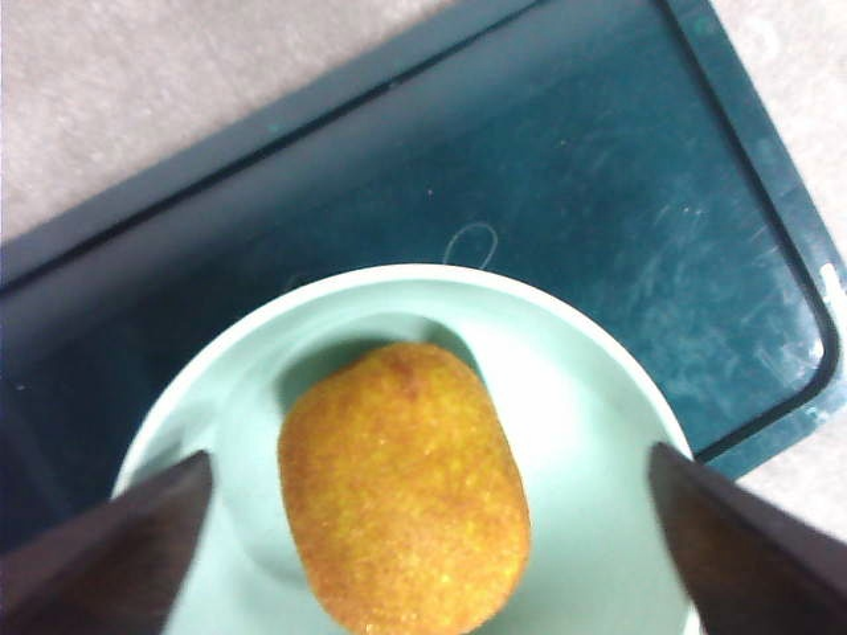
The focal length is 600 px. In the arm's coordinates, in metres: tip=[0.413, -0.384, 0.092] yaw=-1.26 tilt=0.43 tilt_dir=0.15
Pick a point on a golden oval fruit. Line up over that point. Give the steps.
Golden oval fruit: pixel (404, 486)
Where the gripper would land: (434, 453)
Error right in the picture ≈ -0.007 m
Error up in the picture ≈ -0.006 m
Picture right, in the arm's axes = (cos(yaw), sin(yaw)) = (cos(-1.26), sin(-1.26)) = (0.306, -0.952)
Picture up, in the arm's axes = (-sin(yaw), cos(yaw)) = (0.952, 0.306)
Move = error right × picture right + error up × picture up = -0.007 × (0.306, -0.952) + (-0.006) × (0.952, 0.306) = (-0.008, 0.005) m
Goal = tip + move = (0.413, -0.384) + (-0.008, 0.005) = (0.405, -0.379) m
Length of the move = √((-0.008)² + 0.005²) = 0.009 m
Lined up already (within 0.02 m)? 0.009 < 0.02, so yes
